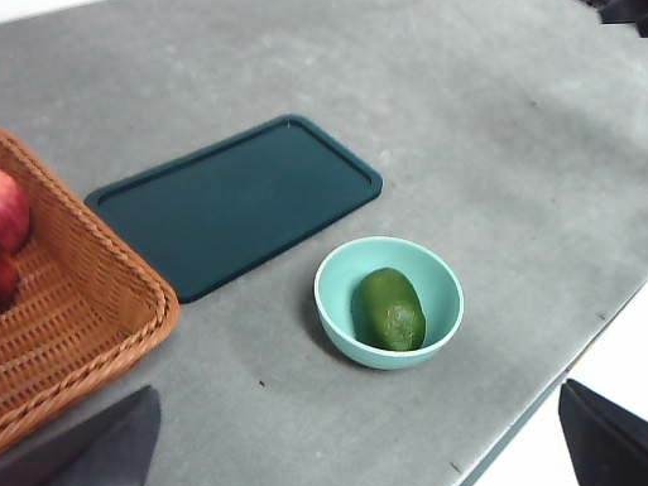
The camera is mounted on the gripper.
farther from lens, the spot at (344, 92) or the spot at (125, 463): spot at (344, 92)
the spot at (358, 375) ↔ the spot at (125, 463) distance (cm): 36.8
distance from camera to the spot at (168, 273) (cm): 51.4
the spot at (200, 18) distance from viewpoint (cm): 84.5
